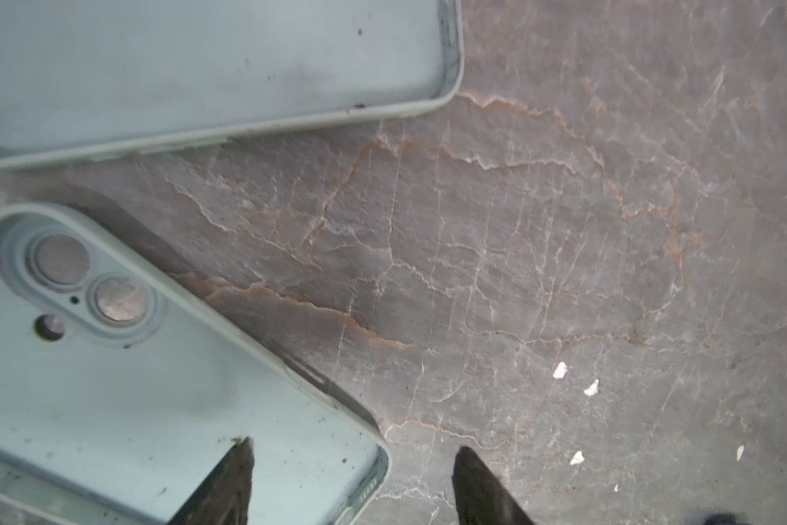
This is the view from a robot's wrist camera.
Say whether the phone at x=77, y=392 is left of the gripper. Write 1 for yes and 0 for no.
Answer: 1
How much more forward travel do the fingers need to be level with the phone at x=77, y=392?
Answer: 14 mm
